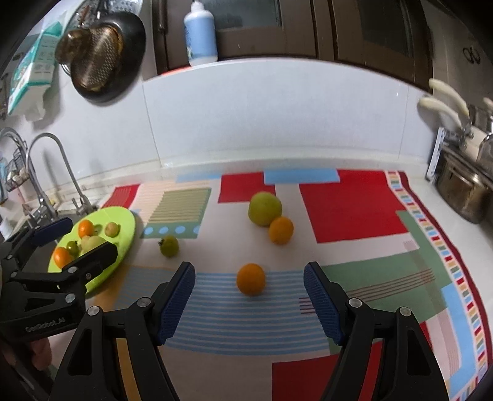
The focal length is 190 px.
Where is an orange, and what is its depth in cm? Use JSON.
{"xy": [250, 277], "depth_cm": 18.8}
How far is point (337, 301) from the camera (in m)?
0.072
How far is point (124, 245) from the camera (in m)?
0.245
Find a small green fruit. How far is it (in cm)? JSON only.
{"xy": [168, 245], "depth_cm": 23.8}
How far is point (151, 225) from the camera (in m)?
0.306
